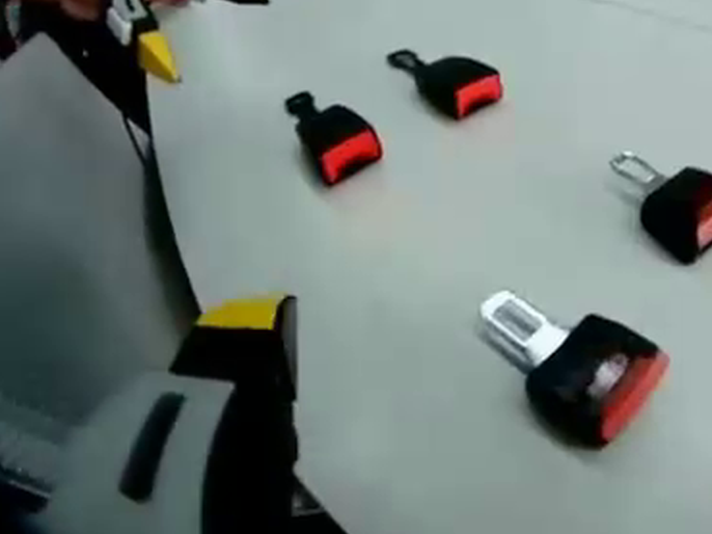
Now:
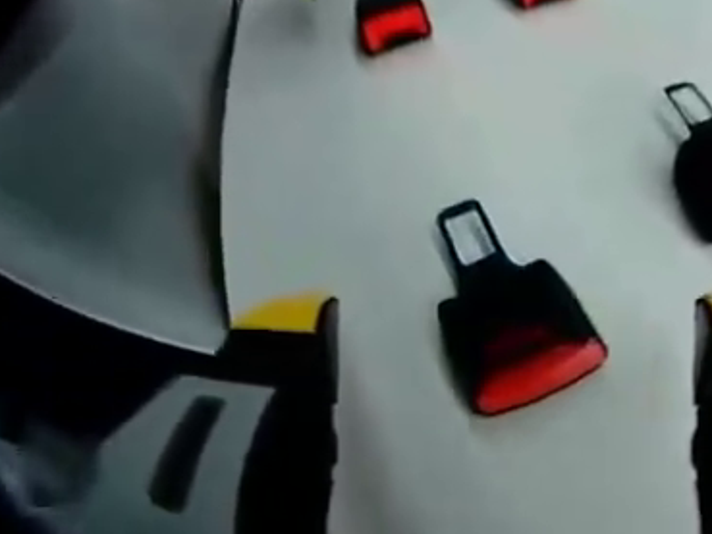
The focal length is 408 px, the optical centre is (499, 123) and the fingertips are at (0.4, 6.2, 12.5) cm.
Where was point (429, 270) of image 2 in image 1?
[487, 359]
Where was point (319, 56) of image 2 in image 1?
[272, 192]
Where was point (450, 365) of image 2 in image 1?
[547, 422]
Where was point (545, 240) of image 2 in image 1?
[569, 304]
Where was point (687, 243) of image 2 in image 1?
[672, 270]
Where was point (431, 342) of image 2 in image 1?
[519, 414]
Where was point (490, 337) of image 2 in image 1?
[588, 382]
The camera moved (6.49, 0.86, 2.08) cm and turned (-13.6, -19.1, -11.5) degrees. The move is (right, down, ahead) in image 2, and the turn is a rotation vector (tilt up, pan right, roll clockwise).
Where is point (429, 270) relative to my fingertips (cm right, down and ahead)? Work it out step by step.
In image 1: (487, 359)
Lens distortion: noticeable, but triangulation still works here
With the camera's turn undone = (487, 359) rotated by (13.6, 19.1, 11.5) degrees = (585, 255)
Shift in x = 585 - 429 = 156 px
Pixels from centre = 585 - 499 = 86 px
Depth = (focal length × move right - pixels from centre × move ahead) / shift = (408 × 6.49 - 86 × 2.08) / 156 = (2647.92 - 178.88) / 156 = 2469.04 / 156 = 15.8 cm
Right of the camera ≈ -2.9 cm
Down from the camera ≈ 6.1 cm
Offset = (right, down, depth) - fingertips = (-2.9, 6.1, 15.8) - (0.4, 6.2, 12.5) = (-3.3, -0.1, 3.3) cm
Between the fingers? no
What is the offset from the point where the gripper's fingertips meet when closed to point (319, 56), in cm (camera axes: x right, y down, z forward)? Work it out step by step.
In image 1: (272, 192)
Lens distortion: too large to triangulate
Depth ≈ 29.2 cm
Right of the camera ≈ -14.0 cm
Down from the camera ≈ -5.2 cm
Offset = (right, down, depth) - fingertips = (-14.0, -5.2, 29.2) - (0.4, 6.2, 12.5) = (-14.4, -11.4, 16.7) cm
Between the fingers? no
